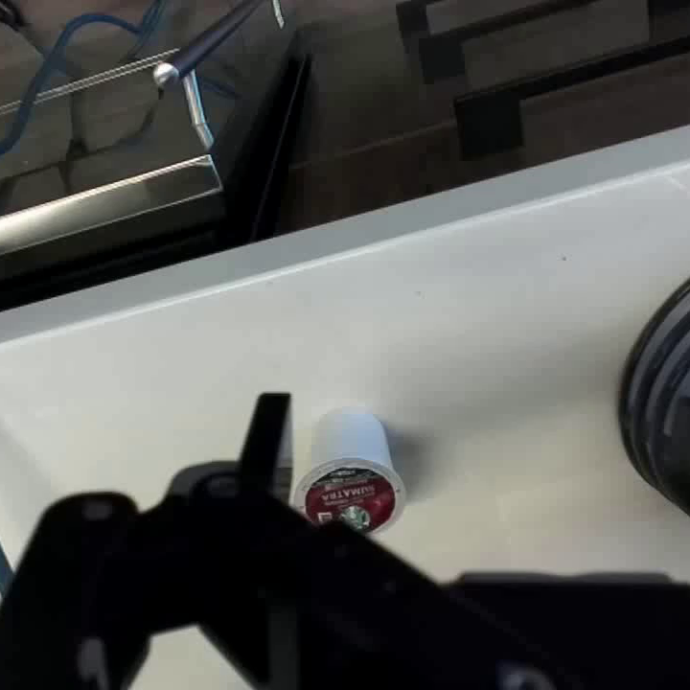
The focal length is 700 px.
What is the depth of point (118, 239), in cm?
34.7
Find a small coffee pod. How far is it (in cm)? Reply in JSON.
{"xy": [351, 469], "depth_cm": 29.5}
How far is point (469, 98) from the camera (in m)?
0.38
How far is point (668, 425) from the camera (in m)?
0.30
